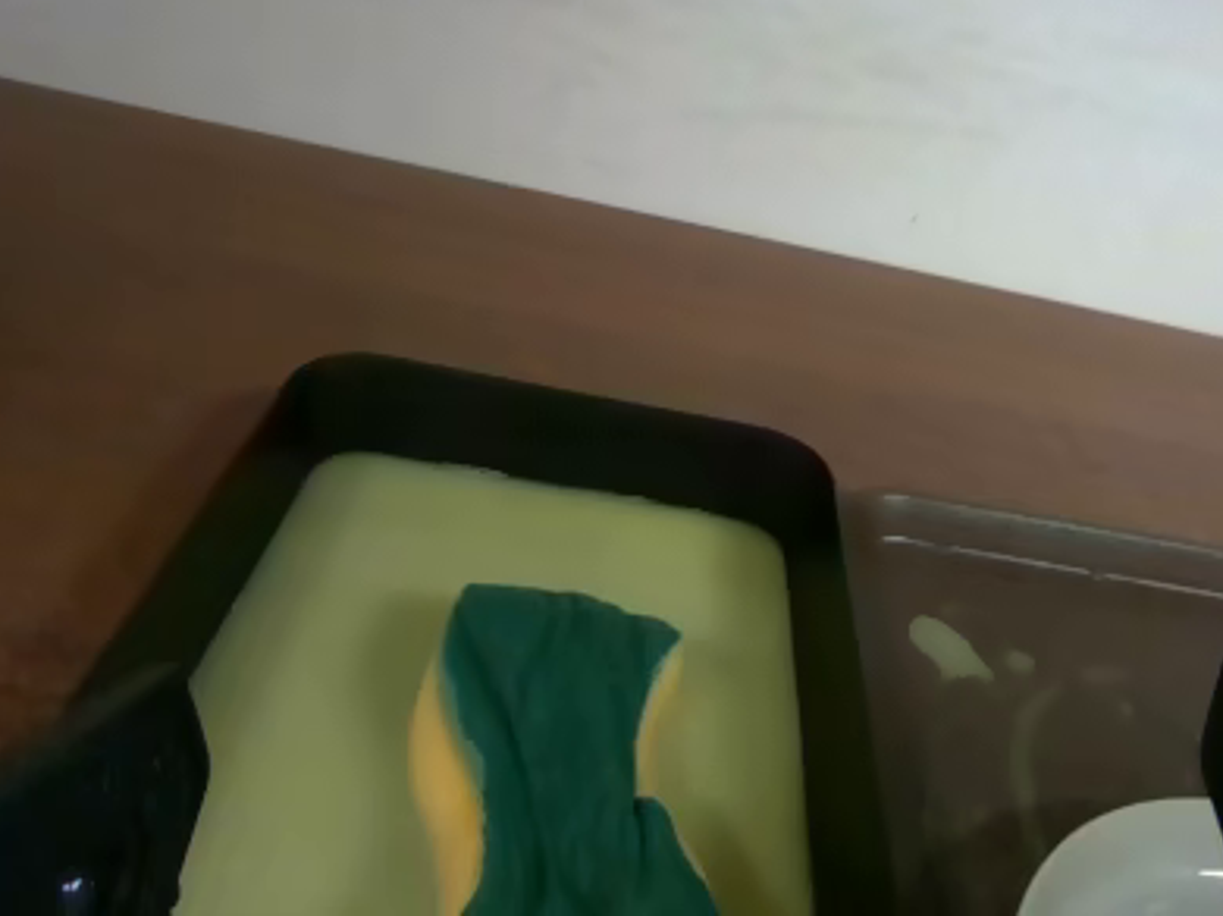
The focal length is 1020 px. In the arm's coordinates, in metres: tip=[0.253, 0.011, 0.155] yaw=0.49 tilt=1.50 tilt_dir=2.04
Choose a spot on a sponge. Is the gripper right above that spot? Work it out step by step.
Sponge: pixel (553, 679)
Spot straight below the gripper: below the picture
Error right in the picture ≈ -0.010 m
Error up in the picture ≈ 0.123 m
Picture right, in the arm's axes = (cos(yaw), sin(yaw)) = (cos(0.49), sin(0.49)) = (0.882, 0.471)
Picture up, in the arm's axes = (-sin(yaw), cos(yaw)) = (-0.471, 0.882)
Move = error right · picture right + error up · picture up = -0.010 · (0.882, 0.471) + 0.123 · (-0.471, 0.882) = (-0.067, 0.104) m
New position = tip + move = (0.253, 0.011) + (-0.067, 0.104) = (0.186, 0.115) m
Distance to move = √((-0.067)² + 0.104²) = 0.124 m
Lined up (within 0.02 m)? 0.124 ≥ 0.02, so no
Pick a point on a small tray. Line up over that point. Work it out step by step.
Small tray: pixel (1102, 616)
Spot straight below the gripper: below the picture
Error right in the picture ≈ 0.193 m
Error up in the picture ≈ 0.221 m
Picture right, in the arm's axes = (cos(yaw), sin(yaw)) = (cos(0.49), sin(0.49)) = (0.882, 0.471)
Picture up, in the arm's axes = (-sin(yaw), cos(yaw)) = (-0.471, 0.882)
Move = error right · picture right + error up · picture up = 0.193 · (0.882, 0.471) + 0.221 · (-0.471, 0.882) = (0.066, 0.286) m
New position = tip + move = (0.253, 0.011) + (0.066, 0.286) = (0.319, 0.297) m
Distance to move = √(0.066² + 0.286²) = 0.294 m
Lined up before the move (within 0.02 m)? 0.294 ≥ 0.02, so no
